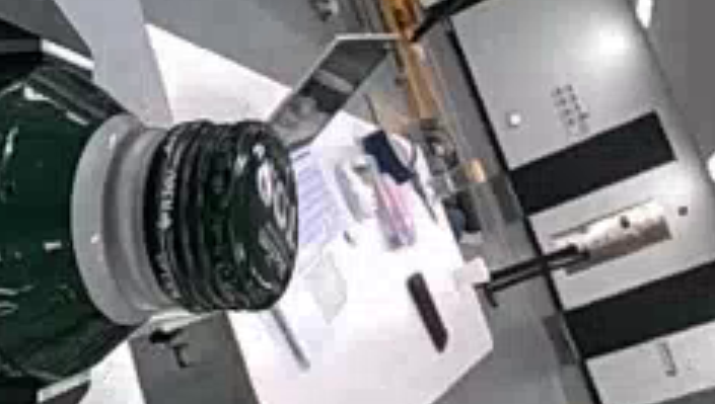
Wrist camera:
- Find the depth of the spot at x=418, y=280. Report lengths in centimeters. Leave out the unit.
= 132.4
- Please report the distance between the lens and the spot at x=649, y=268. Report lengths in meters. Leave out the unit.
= 7.725
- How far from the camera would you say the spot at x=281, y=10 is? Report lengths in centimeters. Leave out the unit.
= 357.9
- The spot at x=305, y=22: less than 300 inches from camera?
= Yes.
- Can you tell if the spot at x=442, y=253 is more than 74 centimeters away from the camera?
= Yes.
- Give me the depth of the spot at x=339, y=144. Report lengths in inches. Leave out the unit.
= 49.7
